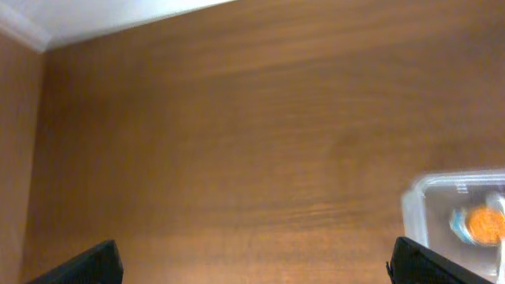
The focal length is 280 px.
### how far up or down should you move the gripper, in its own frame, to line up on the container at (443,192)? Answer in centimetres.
Down: 14.4 centimetres.

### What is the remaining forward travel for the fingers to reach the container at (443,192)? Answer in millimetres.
253 millimetres.

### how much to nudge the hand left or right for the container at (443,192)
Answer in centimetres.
Right: 25.6 centimetres.

